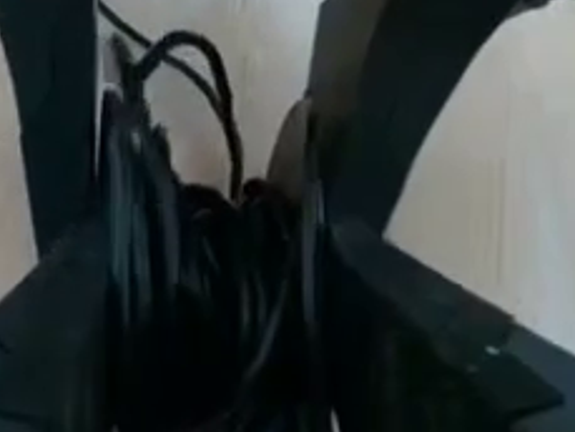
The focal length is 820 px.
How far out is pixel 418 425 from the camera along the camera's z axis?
0.079 metres

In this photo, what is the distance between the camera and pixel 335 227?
10.5 centimetres

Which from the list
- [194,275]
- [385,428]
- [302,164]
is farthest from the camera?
[302,164]

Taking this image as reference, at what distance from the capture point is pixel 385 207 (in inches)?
5.35

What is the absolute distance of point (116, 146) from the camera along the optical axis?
112 mm

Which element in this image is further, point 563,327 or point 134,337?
point 563,327

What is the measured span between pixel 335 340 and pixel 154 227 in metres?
0.027

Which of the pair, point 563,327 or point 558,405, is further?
point 563,327

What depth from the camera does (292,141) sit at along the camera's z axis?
0.143 metres

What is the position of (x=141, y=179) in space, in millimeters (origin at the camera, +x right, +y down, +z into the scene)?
(-20, -5, 109)

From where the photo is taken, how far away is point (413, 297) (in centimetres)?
8.5

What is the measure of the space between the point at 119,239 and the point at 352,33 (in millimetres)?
57

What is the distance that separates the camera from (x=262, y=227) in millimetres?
118

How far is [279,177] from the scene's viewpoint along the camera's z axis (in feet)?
0.479

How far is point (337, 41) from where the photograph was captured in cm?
14.0

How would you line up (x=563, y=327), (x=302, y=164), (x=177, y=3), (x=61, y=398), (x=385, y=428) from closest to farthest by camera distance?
(x=61, y=398), (x=385, y=428), (x=302, y=164), (x=563, y=327), (x=177, y=3)

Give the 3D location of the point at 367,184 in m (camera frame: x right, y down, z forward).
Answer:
(0.012, -0.005, 0.134)

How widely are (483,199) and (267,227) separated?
84mm

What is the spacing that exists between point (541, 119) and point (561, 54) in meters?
0.023

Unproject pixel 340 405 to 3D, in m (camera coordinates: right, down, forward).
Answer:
(0.005, 0.022, 0.099)

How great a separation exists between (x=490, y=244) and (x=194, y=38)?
0.081m

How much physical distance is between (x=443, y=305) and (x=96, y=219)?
0.044 m

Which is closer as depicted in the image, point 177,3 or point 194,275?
point 194,275
